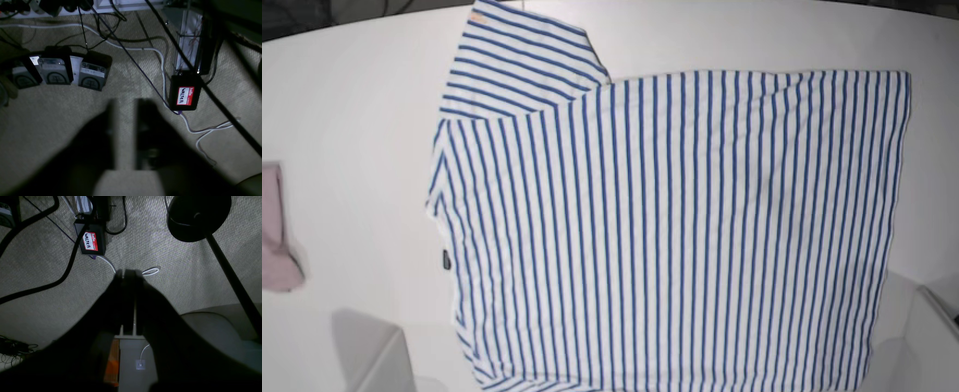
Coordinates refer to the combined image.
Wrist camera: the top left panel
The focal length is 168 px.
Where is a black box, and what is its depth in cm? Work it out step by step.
Pixel: (185, 92)
Opposite edges: (169, 91), (200, 91)
Apparent size = 200 - 169 = 31 px
Actual size: about 10.2 cm
Depth = focal length * actual size / apparent size = 168 * 10.2 / 31 = 55.3 cm
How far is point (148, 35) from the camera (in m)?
0.521
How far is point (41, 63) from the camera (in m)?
0.565
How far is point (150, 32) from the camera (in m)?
0.515
